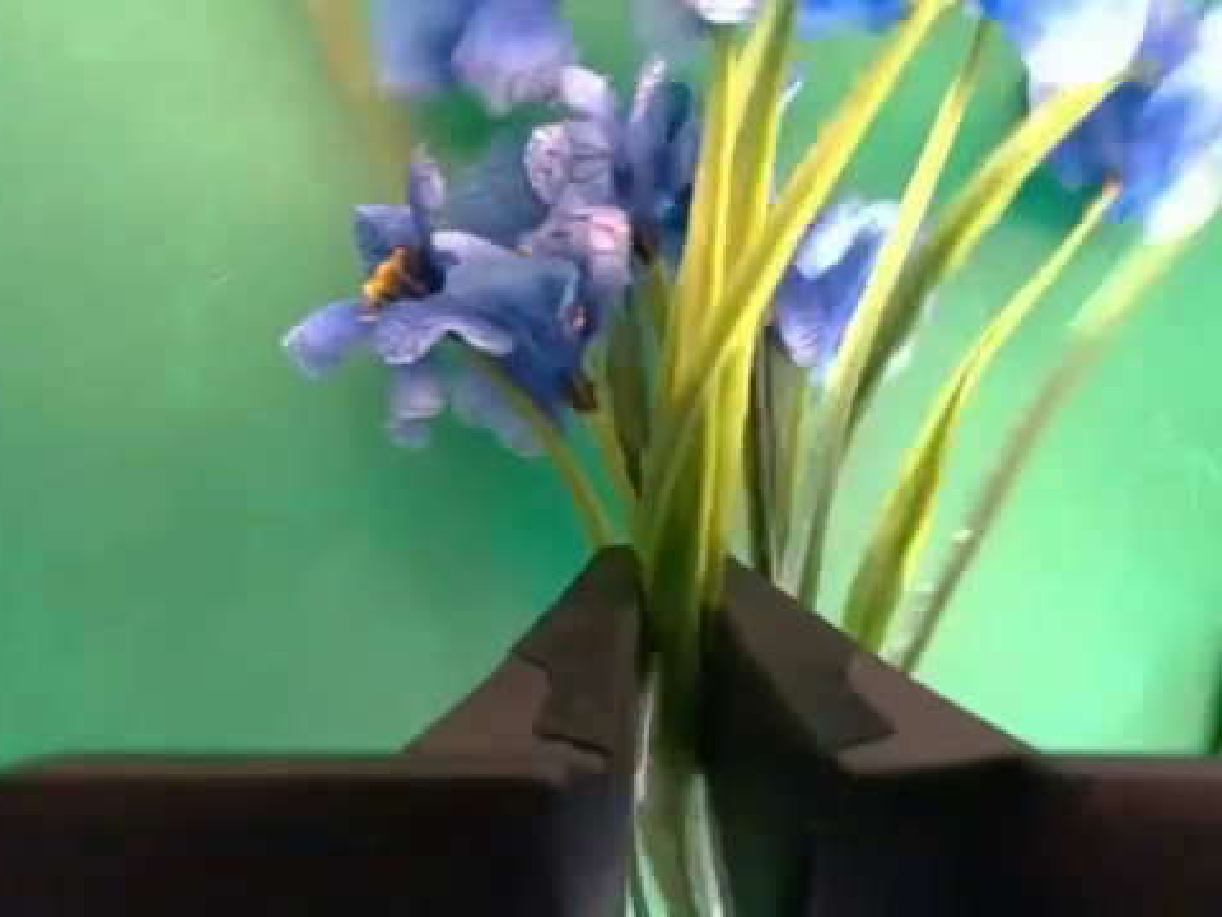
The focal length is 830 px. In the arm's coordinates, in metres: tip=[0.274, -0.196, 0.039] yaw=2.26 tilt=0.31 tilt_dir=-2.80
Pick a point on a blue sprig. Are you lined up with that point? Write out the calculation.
Blue sprig: at (515, 266)
Where the gripper would land: (596, 531)
Error right in the picture: about -0.017 m
Error up in the picture: about 0.044 m
Picture right, in the arm's axes = (cos(yaw), sin(yaw)) = (cos(2.26), sin(2.26)) = (-0.636, 0.772)
Picture up, in the arm's axes = (-sin(yaw), cos(yaw)) = (-0.772, -0.636)
Move = error right * picture right + error up * picture up = -0.017 * (-0.636, 0.772) + 0.044 * (-0.772, -0.636) = (-0.023, -0.041) m
Goal = tip + move = (0.274, -0.196) + (-0.023, -0.041) = (0.251, -0.237) m
Distance to move = sqrt((-0.023)^2 + (-0.041)^2) = 0.047 m
Lined up (within 0.02 m)? 0.047 >= 0.02, so no
